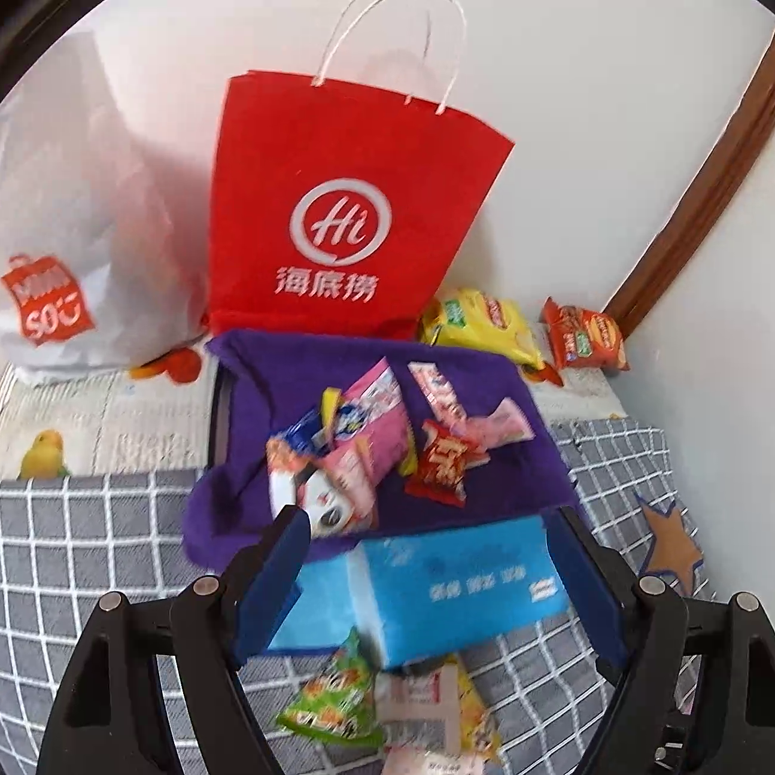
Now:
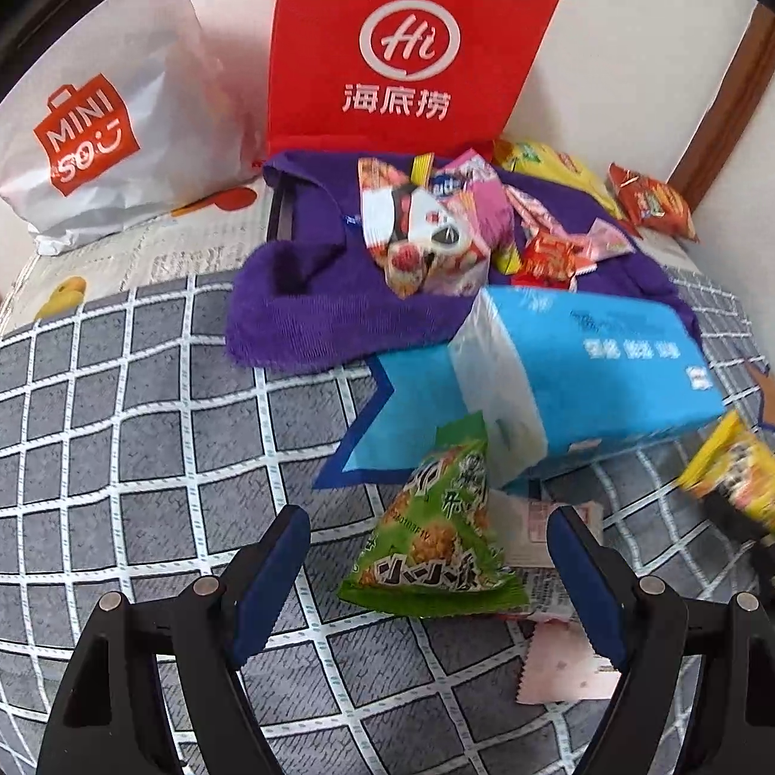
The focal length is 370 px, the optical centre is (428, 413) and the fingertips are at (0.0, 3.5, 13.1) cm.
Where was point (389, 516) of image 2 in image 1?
[309, 692]
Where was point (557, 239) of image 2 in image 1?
[452, 443]
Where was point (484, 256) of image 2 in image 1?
[364, 517]
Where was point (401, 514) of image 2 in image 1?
[317, 694]
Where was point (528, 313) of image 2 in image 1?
[389, 570]
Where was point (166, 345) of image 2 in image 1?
[140, 539]
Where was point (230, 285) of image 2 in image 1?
[182, 489]
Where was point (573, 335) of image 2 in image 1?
[422, 584]
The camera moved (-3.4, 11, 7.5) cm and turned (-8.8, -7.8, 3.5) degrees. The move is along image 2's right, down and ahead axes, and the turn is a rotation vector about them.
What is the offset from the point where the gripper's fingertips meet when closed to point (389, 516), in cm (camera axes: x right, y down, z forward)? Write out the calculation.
Same point in image 1: (309, 692)
Lens distortion: too large to triangulate
Depth by eye ≈ 13.0 cm
Right of the camera ≈ -1.4 cm
Down from the camera ≈ 3.8 cm
From the fingertips = (right, down, depth) − fingertips = (-1.4, 3.8, 13.0) − (0.0, 3.5, 13.1) = (-1.4, 0.3, -0.1) cm
Between the fingers? yes
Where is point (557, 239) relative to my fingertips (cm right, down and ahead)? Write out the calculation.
Same point in image 1: (452, 443)
Lens distortion: too large to triangulate
Depth by eye ≈ 25.3 cm
Right of the camera ≈ 10.1 cm
Down from the camera ≈ -13.6 cm
From the fingertips = (right, down, depth) − fingertips = (10.1, -13.6, 25.3) − (0.0, 3.5, 13.1) = (10.1, -17.1, 12.2) cm
Between the fingers? no
